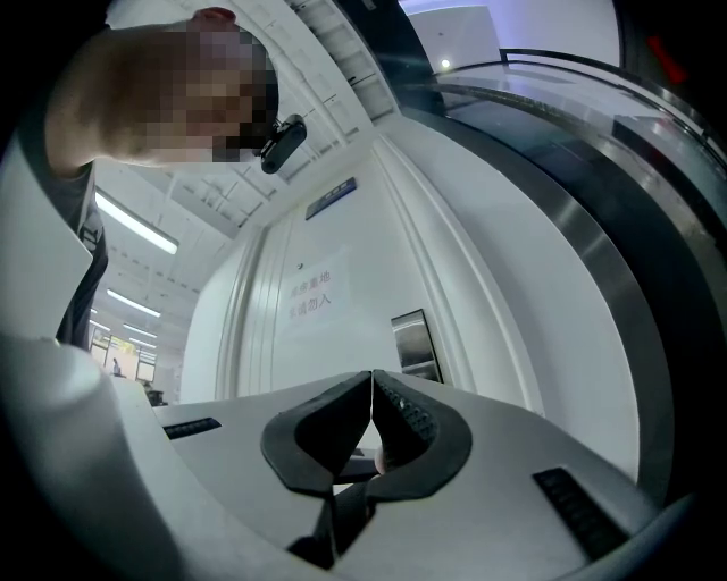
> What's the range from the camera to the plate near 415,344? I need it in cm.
That's 30.1 centimetres.
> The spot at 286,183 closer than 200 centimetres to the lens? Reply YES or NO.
YES.
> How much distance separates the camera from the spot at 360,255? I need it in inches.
18.5 inches from the camera.
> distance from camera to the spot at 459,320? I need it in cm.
Maybe 24.7 centimetres.
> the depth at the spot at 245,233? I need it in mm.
Maybe 1215 millimetres.
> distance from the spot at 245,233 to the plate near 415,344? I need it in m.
I'd say 1.521 metres.
